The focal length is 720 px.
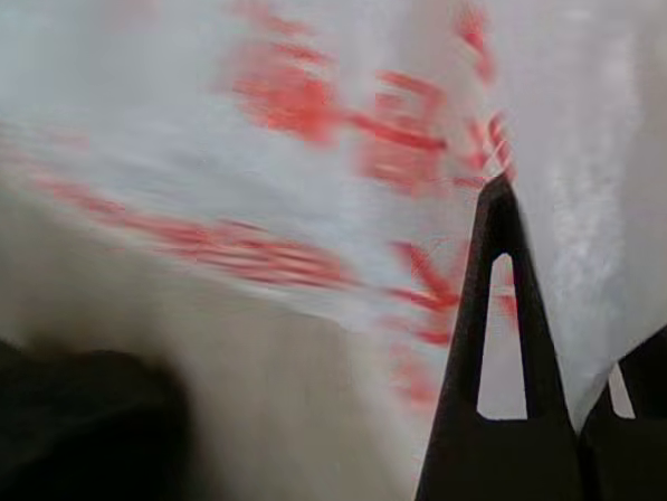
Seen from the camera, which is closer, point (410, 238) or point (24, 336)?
point (410, 238)

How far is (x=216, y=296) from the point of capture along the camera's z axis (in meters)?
0.44

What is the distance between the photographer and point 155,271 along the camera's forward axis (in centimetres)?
48.2

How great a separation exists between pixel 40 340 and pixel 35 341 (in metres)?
0.02

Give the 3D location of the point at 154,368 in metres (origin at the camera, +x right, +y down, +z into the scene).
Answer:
(-0.115, 0.078, 0.517)

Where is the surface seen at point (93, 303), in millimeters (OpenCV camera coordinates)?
(-165, 37, 558)

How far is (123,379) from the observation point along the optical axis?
0.51 m

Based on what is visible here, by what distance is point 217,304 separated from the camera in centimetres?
43.8

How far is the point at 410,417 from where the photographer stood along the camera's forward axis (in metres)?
0.29

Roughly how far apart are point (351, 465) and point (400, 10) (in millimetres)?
239

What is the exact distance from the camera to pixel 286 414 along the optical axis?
0.41 meters

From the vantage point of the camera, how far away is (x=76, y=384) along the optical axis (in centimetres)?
50.3

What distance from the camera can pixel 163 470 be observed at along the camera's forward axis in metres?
0.53

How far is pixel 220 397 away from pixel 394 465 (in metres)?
0.14

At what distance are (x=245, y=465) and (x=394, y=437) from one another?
144 mm
